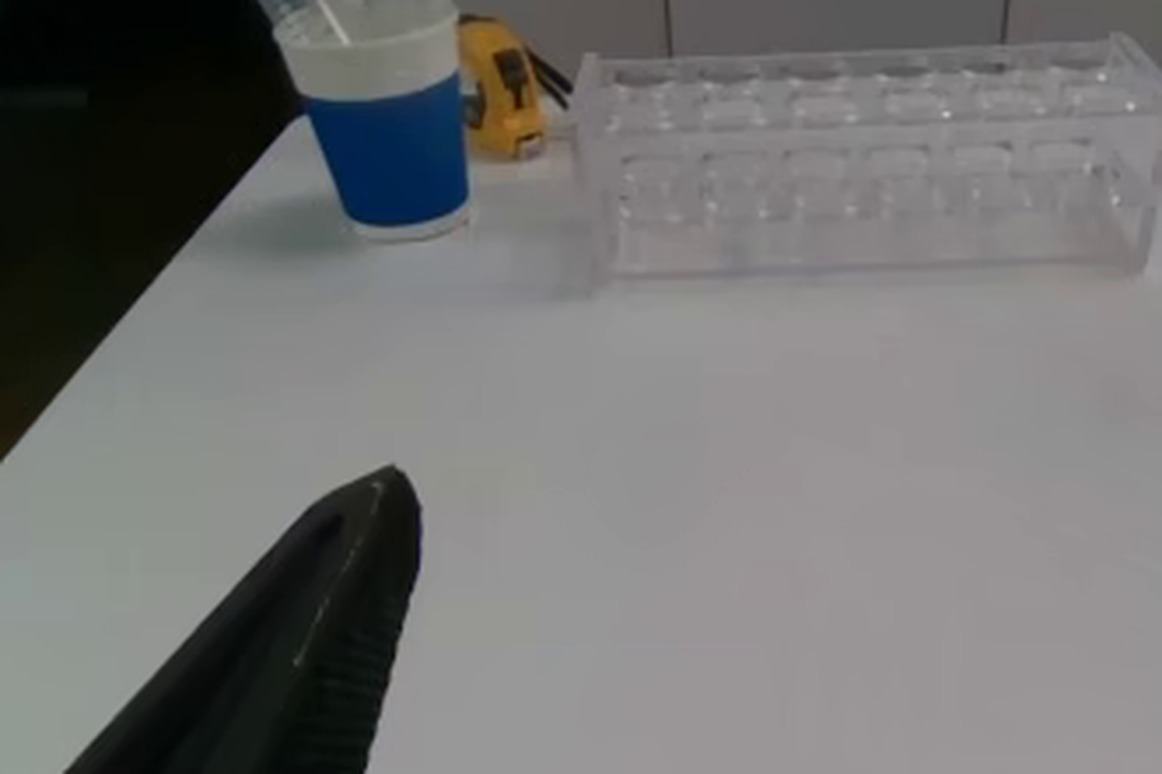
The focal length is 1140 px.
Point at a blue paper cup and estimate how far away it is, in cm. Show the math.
Location: (376, 78)
Opposite edges: (311, 122), (461, 113)
Apparent span = √((461 − 311)² + (122 − 113)²) = 150 px
Physical span ≈ 6.4 cm
Distance = focal length × physical span / apparent span = 1140 × 6.4 / 150 = 48.6 cm
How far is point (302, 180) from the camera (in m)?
0.583
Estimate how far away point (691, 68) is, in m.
0.495
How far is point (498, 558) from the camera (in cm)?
34.9
